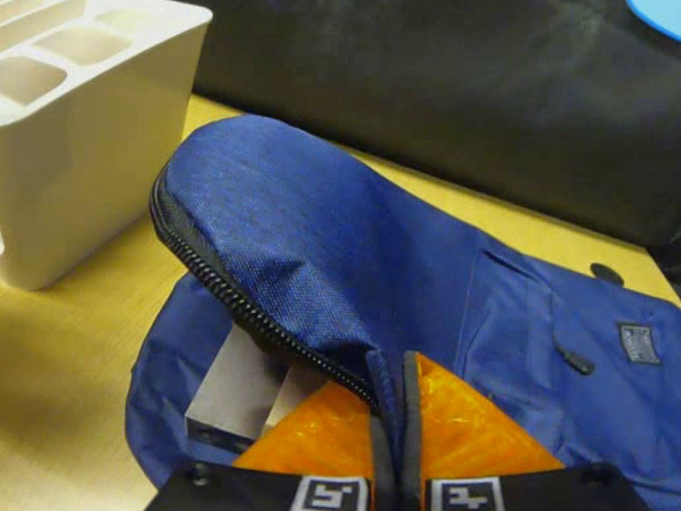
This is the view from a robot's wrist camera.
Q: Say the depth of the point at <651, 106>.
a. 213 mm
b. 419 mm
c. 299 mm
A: b.
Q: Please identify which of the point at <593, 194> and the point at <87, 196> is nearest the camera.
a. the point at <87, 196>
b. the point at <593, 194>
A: a.
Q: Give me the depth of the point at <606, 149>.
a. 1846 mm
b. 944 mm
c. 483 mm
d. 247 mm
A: c.
